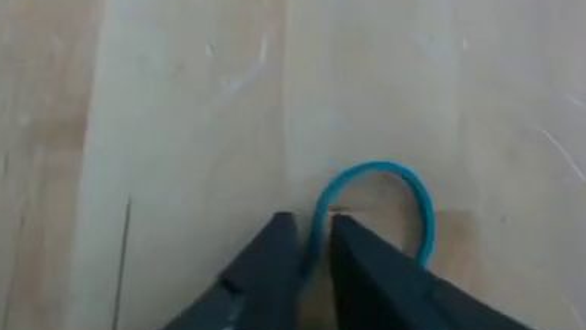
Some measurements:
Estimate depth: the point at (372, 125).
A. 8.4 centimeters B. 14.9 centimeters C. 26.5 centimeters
A
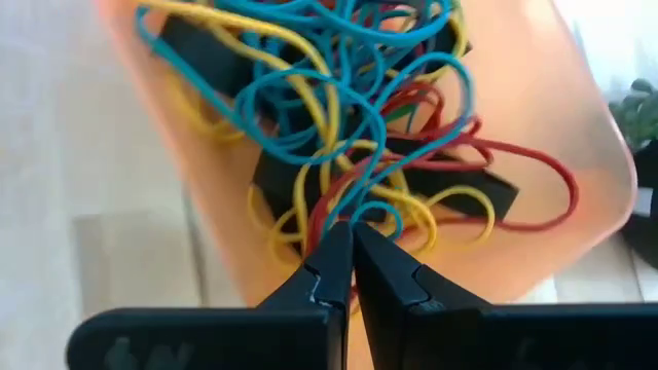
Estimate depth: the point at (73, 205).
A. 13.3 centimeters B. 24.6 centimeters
A
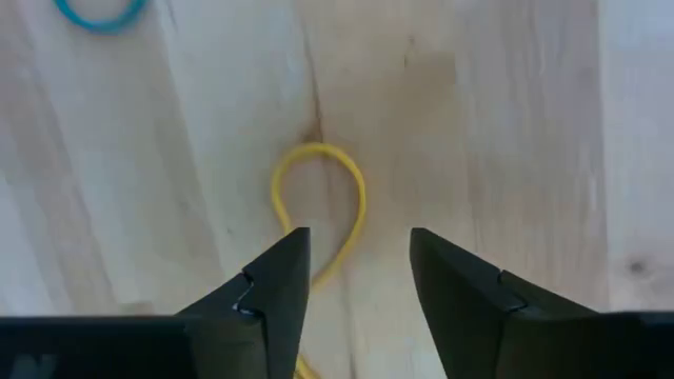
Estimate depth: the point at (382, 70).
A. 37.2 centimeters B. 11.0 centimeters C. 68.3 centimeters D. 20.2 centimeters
B
